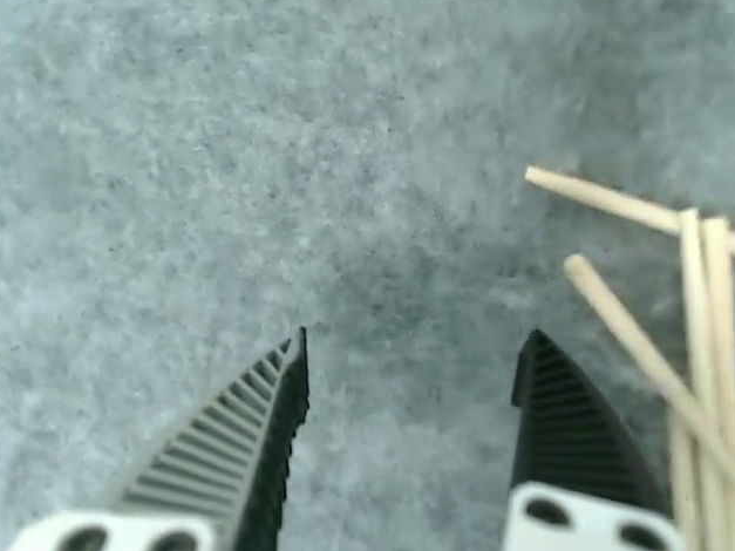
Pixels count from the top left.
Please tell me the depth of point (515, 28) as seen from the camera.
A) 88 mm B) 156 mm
B
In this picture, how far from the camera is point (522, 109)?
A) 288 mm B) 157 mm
B
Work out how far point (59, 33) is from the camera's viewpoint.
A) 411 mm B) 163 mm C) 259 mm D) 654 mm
B
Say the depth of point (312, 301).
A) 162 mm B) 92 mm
A
